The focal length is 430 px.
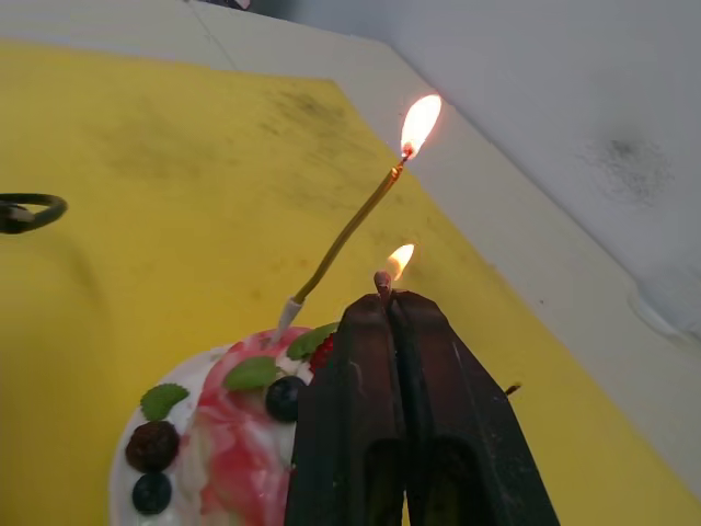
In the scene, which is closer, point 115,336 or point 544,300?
point 115,336

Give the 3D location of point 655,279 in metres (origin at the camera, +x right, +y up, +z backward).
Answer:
(0.366, -0.023, -0.506)

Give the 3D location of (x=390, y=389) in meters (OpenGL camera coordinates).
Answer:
(0.006, -0.020, -0.066)

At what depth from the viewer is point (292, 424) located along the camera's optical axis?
0.140 meters

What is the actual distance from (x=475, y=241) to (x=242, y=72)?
1.015 feet

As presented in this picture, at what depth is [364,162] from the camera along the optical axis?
0.434 meters

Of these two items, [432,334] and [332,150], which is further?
[332,150]

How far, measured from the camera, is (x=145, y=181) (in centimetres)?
29.2

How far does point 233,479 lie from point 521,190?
1.891 ft

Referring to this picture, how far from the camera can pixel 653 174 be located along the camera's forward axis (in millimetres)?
539

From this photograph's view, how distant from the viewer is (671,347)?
1.596ft

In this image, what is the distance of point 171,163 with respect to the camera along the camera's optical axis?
31.4 centimetres

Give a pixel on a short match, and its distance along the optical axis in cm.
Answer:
(382,284), 10.9 cm

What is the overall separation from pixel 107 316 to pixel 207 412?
103 millimetres

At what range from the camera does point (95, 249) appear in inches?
9.37

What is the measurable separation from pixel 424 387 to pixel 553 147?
65.5cm

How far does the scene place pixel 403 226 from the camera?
1.270ft

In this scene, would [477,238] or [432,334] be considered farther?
[477,238]
